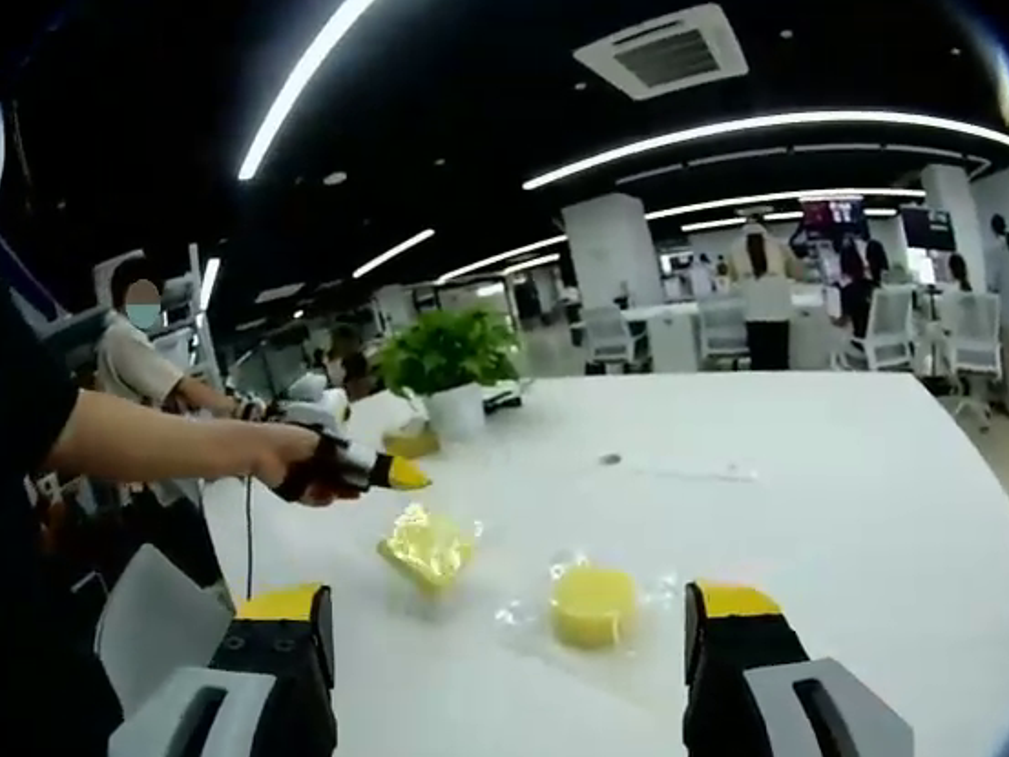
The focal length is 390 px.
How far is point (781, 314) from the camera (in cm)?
210.3
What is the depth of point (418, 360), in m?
0.873
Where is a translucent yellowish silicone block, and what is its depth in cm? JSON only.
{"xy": [427, 549], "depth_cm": 38.0}
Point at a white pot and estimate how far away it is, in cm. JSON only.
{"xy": [457, 416], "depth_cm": 91.4}
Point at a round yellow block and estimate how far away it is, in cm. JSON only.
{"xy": [595, 601], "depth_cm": 29.9}
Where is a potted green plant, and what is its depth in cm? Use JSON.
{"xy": [453, 352], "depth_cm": 86.7}
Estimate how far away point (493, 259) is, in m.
5.511
